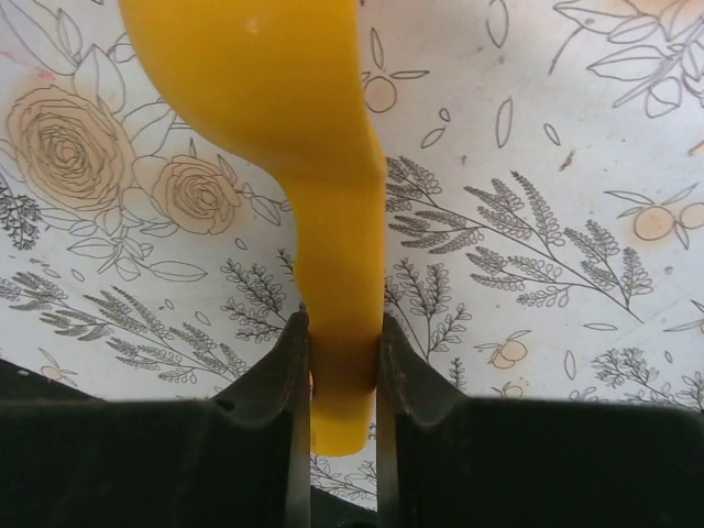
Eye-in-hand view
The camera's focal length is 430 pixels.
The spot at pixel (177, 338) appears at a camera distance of 17 cm.
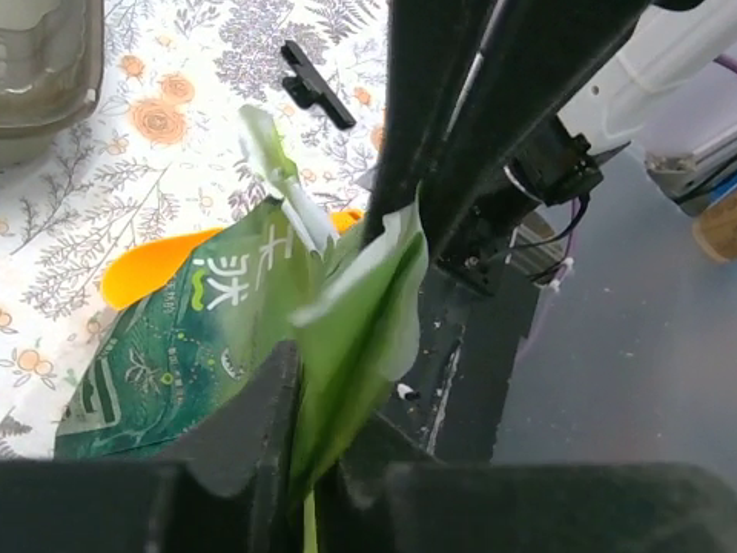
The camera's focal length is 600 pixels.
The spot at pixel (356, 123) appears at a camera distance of 57 cm.
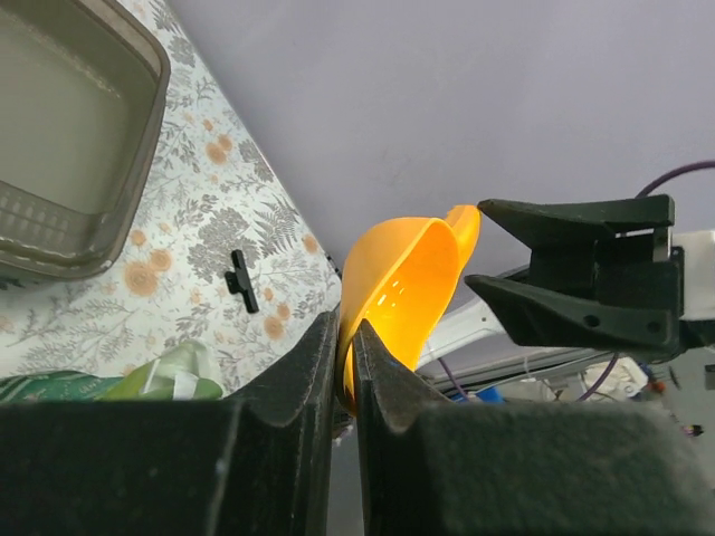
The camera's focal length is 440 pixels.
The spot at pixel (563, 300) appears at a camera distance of 28 cm.
